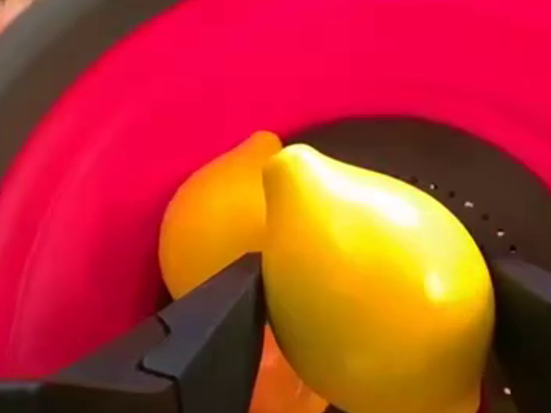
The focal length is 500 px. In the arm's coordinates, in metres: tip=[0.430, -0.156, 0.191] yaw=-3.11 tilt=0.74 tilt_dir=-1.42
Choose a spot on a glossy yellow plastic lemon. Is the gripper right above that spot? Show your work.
Glossy yellow plastic lemon: at (370, 290)
Where the gripper would land: (385, 270)
Offset right in the image ≈ -0.002 m
Offset up in the image ≈ -0.008 m
Image right, in the arm's axes = (cos(yaw), sin(yaw)) = (cos(-3.11), sin(-3.11)) = (-1.000, -0.032)
Image up, in the arm's axes = (-sin(yaw), cos(yaw)) = (0.032, -1.000)
Move = offset right × image right + offset up × image up = -0.002 × (-1.000, -0.032) + (-0.008) × (0.032, -1.000) = (0.002, 0.008) m
Goal = tip + move = (0.430, -0.156) + (0.002, 0.008) = (0.432, -0.148) m
Distance to move = √(0.002² + 0.008²) = 0.008 m
Lined up (within 0.02 m)? 0.008 < 0.02, so yes
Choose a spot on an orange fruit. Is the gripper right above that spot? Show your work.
Orange fruit: at (209, 220)
Where the gripper would land: (385, 270)
Offset right in the image ≈ -0.046 m
Offset up in the image ≈ 0.016 m
Image right, in the arm's axes = (cos(yaw), sin(yaw)) = (cos(-3.11), sin(-3.11)) = (-1.000, -0.032)
Image up, in the arm's axes = (-sin(yaw), cos(yaw)) = (0.032, -1.000)
Move = offset right × image right + offset up × image up = -0.046 × (-1.000, -0.032) + 0.016 × (0.032, -1.000) = (0.047, -0.015) m
Goal = tip + move = (0.430, -0.156) + (0.047, -0.015) = (0.477, -0.171) m
Distance to move = √(0.047² + (-0.015)²) = 0.049 m
Lined up (within 0.02 m)? 0.049 ≥ 0.02, so no
